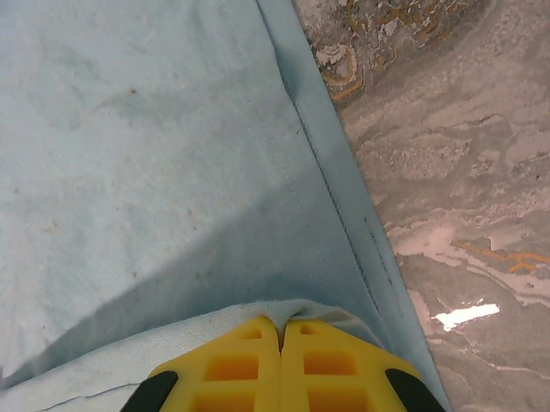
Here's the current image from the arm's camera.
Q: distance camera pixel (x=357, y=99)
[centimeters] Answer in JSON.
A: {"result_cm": 13.0}
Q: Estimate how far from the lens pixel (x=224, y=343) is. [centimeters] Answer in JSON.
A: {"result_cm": 7.5}
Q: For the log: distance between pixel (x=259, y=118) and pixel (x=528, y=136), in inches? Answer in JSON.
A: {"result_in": 3.9}
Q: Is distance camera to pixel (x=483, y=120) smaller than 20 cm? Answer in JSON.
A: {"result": true}
